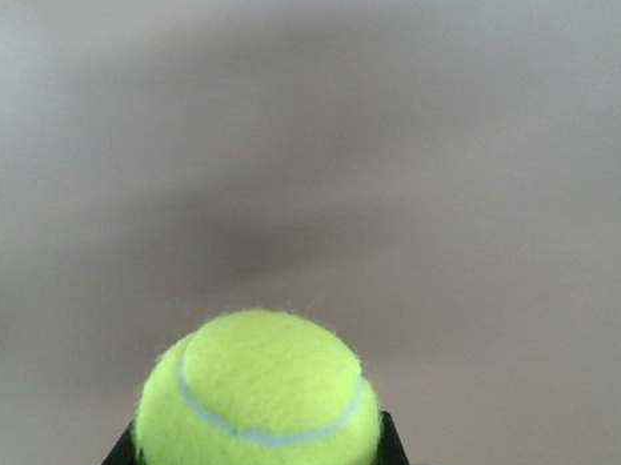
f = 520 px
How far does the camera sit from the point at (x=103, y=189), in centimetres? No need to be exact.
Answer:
~35 cm
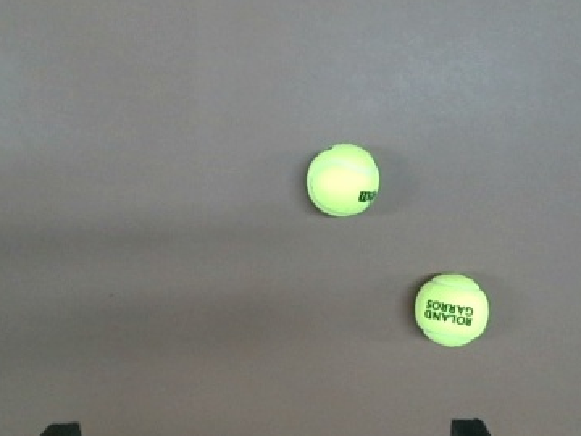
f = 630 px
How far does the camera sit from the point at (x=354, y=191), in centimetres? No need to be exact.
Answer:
~56 cm
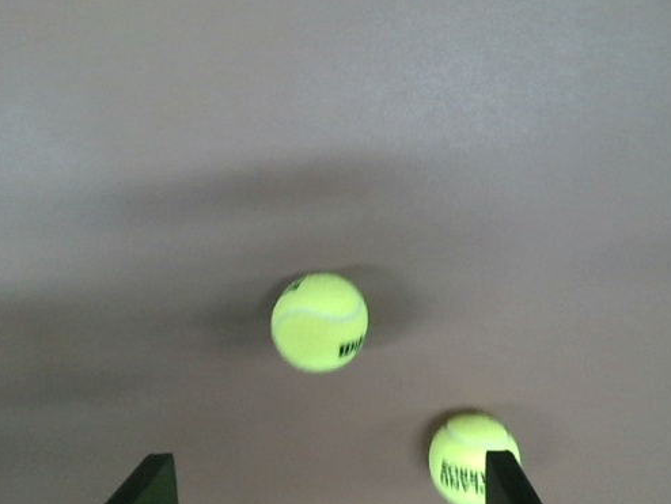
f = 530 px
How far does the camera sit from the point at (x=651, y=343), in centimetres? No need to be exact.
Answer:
~40 cm
